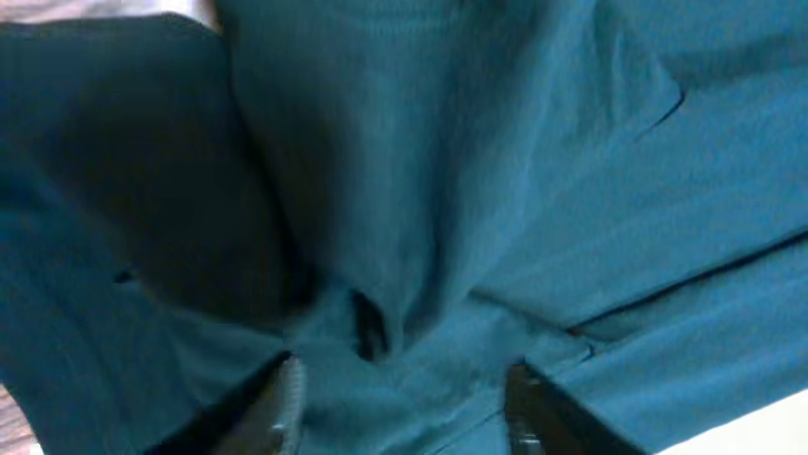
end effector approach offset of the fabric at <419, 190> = 7.1 cm
